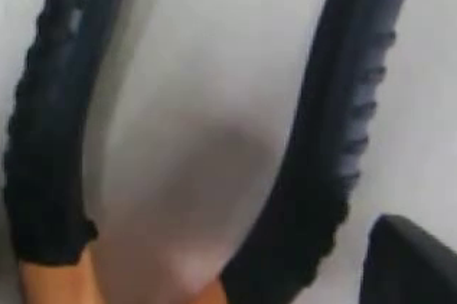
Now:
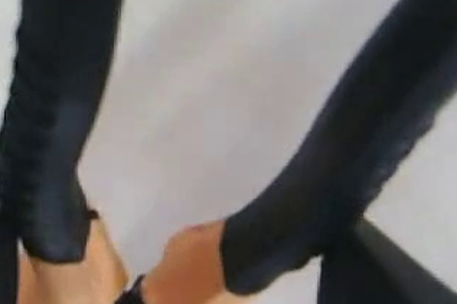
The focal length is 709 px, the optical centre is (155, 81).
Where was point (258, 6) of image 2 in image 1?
[254, 89]
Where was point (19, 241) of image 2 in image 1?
on the gripper
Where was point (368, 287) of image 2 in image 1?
on the gripper
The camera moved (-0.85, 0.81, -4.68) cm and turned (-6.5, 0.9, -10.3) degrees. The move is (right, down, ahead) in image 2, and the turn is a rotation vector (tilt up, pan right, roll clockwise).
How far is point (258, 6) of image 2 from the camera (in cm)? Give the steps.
In image 1: (254, 89)
Lens distortion: small
With the camera's turn undone = (254, 89) rotated by (6.5, -0.9, 10.3) degrees = (247, 25)
Disparity in y = 25 - 6 = 19 px
Pixels from centre = 25 - 81 = -56 px
Depth = (focal length * move down - pixels from centre * move ahead) / disparity = (709 * 0.81 - (-56) * (-4.68)) / 19 = (574.29 - 262.08) / 19 = 312.21 / 19 = 16.4 cm
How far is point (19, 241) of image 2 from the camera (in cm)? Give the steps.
In image 1: it moves with the camera, so can't triangulate
Depth by eye ≈ 10.5 cm
